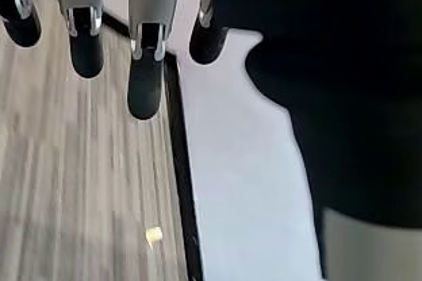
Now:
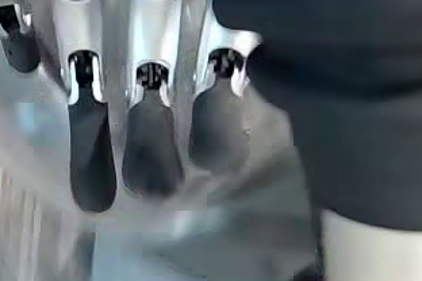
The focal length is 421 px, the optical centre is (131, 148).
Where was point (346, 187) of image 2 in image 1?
on the gripper
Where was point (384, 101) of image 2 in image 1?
on the gripper
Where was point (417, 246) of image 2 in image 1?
on the gripper
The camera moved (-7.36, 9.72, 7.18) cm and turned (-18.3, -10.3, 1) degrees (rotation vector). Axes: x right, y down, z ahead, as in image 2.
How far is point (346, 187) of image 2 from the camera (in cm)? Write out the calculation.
Match in image 1: it moves with the camera, so can't triangulate
Depth: about 6.8 cm
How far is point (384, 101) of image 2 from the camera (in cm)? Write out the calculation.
Match in image 1: it moves with the camera, so can't triangulate
Depth: about 5.6 cm
